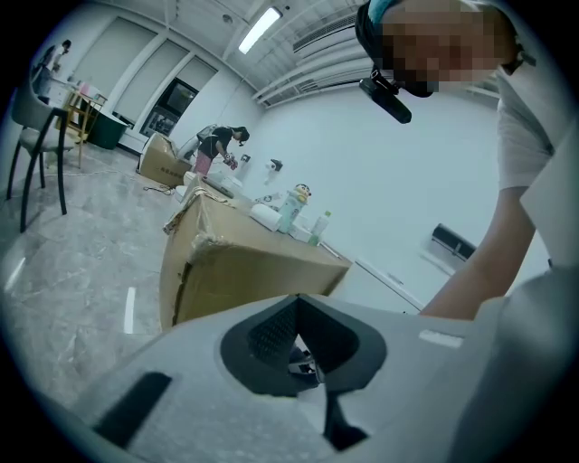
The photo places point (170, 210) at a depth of 67.6 centimetres.
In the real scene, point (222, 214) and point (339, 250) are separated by 77.1 centimetres, point to point.
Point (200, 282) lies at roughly 18.8 centimetres from the camera.
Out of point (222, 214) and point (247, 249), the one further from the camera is point (222, 214).
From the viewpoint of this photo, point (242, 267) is 22.7 centimetres away.
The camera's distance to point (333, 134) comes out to 119.3 centimetres.
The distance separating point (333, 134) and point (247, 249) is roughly 147.0 centimetres.
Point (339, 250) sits 87.5 centimetres from the camera.
